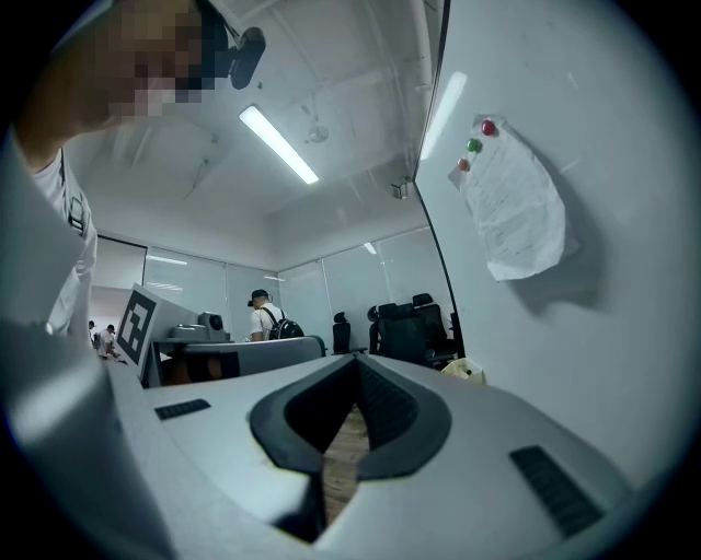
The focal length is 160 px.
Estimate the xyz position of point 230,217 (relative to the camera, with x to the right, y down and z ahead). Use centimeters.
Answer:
(-230.8, -111.9, 260.4)

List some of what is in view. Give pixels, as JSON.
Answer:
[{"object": "white box", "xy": [466, 372]}]

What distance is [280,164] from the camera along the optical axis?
2221 mm

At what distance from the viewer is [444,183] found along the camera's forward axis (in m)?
0.396

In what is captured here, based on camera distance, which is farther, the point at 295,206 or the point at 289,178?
the point at 295,206

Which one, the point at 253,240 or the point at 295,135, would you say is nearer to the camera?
the point at 295,135

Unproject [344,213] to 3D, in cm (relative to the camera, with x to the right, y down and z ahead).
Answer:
(-16.8, -121.5, 308.8)

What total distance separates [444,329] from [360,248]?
6.325 feet

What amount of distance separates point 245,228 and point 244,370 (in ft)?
11.975

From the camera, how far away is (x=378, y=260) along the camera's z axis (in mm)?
2838

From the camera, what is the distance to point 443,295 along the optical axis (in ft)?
7.993

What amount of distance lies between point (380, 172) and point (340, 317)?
279.1 cm

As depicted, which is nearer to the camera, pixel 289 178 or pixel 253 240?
pixel 289 178

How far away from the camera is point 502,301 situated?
0.277 meters

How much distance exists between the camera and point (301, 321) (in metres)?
3.127

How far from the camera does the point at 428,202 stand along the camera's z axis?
0.535 m

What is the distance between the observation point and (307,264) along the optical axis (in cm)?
325.9

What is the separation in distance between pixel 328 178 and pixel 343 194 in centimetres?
44.9
